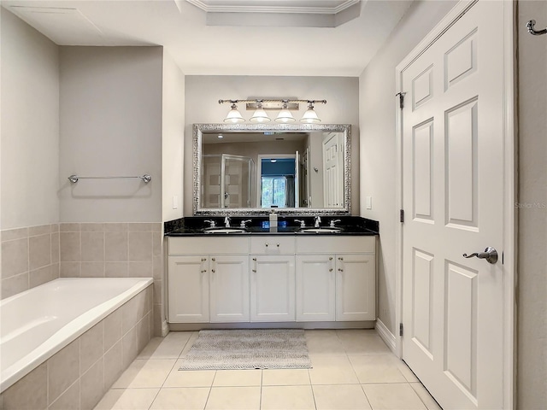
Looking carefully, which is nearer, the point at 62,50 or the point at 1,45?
the point at 1,45

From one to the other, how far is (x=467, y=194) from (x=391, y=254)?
999 mm

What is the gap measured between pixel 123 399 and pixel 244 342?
0.91 meters

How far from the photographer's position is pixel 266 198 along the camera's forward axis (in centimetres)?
308

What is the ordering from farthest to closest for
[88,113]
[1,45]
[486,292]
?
[88,113]
[1,45]
[486,292]

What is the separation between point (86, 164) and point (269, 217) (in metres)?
1.65

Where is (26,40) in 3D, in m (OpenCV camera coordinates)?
(-1.74, -1.16, 2.10)

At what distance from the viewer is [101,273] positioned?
7.98 feet

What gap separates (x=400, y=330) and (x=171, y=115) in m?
2.50

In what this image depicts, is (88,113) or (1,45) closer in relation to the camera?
(1,45)

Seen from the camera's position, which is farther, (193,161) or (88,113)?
(193,161)

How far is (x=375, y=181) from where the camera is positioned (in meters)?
2.57

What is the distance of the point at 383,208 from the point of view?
2.40 meters

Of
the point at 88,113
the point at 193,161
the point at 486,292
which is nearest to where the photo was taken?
the point at 486,292

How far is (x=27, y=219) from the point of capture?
83.1 inches

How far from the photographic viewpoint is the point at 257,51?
2.53 metres

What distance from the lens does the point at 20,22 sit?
81.2 inches

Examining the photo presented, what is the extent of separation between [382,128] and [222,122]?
5.09 ft

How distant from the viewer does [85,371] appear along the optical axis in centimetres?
155

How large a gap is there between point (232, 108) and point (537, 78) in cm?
241

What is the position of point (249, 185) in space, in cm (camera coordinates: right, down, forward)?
(-25, -20, 307)

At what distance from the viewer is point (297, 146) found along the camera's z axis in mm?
3098

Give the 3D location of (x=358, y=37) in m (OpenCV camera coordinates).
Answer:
(0.66, -1.30, 2.32)
